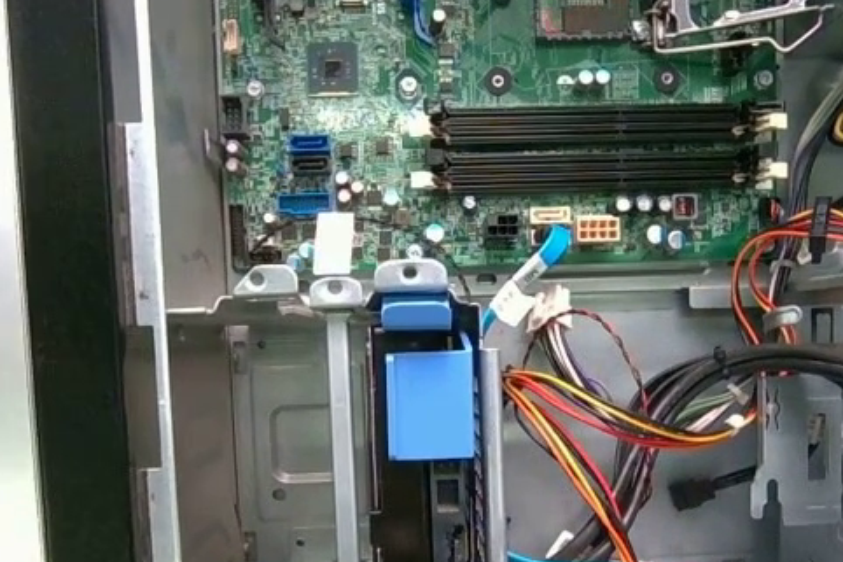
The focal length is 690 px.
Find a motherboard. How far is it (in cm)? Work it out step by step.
Location: (474, 100)
Edges: (220, 107), (771, 103)
Size in pixels = √((771 - 220)² + (107 - 103)²) = 551 px
Physical size ≈ 23.7 cm
Depth = focal length × physical size / size in pixels = 690 × 23.7 / 551 = 29.7 cm
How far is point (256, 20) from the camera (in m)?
0.295
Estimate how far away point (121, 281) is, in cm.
14.9
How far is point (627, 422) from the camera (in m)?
0.250
